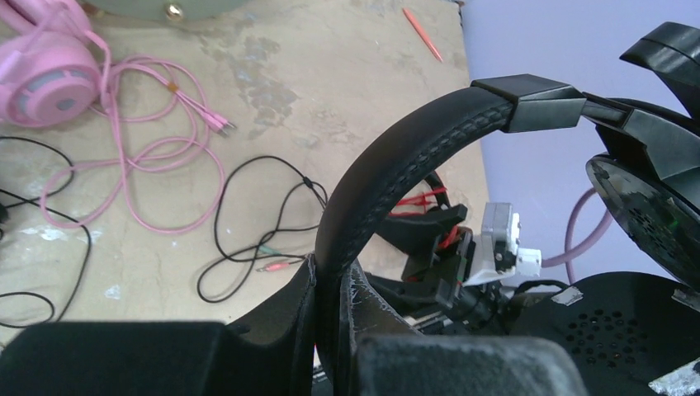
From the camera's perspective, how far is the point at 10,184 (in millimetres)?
375

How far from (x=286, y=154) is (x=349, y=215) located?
0.48 meters

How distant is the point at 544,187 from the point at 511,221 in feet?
1.83

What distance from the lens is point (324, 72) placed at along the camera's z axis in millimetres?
627

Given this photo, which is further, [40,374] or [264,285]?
[264,285]

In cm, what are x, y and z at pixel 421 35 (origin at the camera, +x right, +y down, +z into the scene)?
(14.6, -36.9, 78.3)

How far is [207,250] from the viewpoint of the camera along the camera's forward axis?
0.48 metres

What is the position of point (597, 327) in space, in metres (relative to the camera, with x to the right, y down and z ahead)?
(0.116, 0.061, 0.169)

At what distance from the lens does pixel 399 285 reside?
0.34 metres

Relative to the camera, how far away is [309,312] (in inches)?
3.38

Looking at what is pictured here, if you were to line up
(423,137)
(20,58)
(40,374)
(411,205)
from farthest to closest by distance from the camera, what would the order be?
(411,205), (20,58), (423,137), (40,374)

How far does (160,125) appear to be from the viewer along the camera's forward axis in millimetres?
464

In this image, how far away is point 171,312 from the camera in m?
0.45

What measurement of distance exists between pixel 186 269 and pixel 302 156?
0.795ft

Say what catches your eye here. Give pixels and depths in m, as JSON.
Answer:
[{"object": "headband", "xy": [388, 181], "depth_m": 0.104}]

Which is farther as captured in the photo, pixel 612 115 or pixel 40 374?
pixel 612 115

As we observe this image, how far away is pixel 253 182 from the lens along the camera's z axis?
530 millimetres

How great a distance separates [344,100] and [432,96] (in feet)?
0.80
